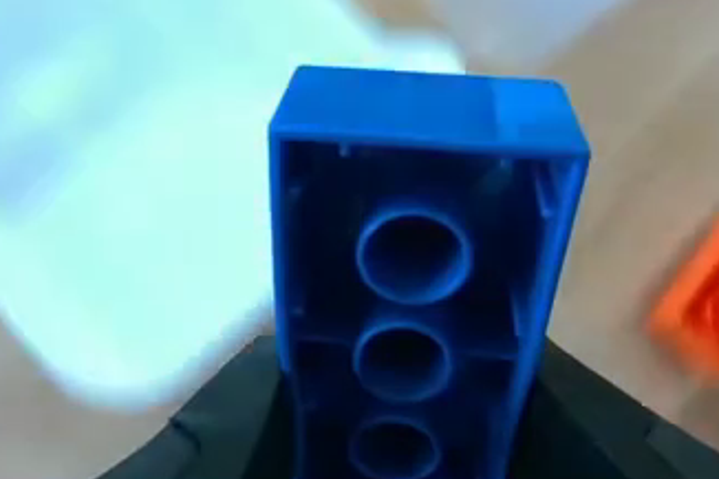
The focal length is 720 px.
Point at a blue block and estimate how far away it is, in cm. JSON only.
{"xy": [428, 164], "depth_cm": 7.8}
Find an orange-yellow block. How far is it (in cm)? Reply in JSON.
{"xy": [717, 314], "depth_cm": 26.6}
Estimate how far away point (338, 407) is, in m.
0.09
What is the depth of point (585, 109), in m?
0.30
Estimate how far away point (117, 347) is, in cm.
25.2
